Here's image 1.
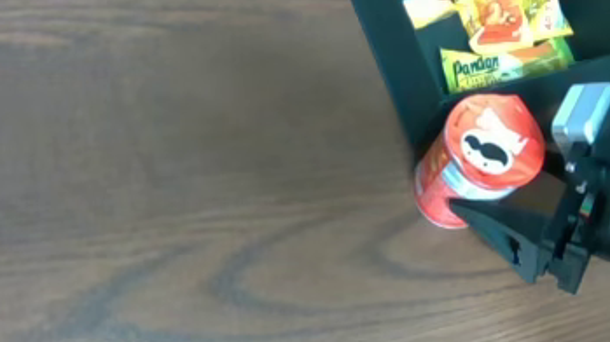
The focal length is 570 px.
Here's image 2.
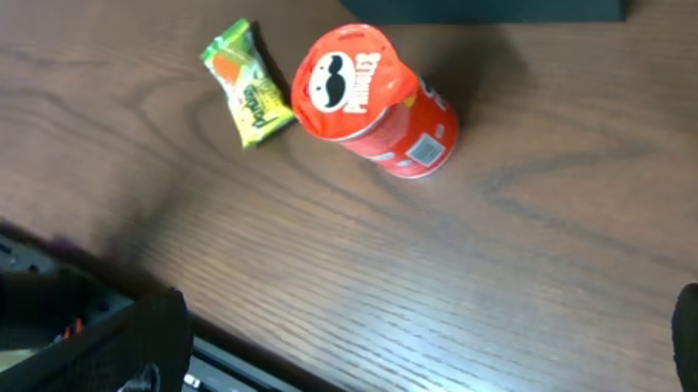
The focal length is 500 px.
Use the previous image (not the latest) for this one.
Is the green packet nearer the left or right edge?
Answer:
right
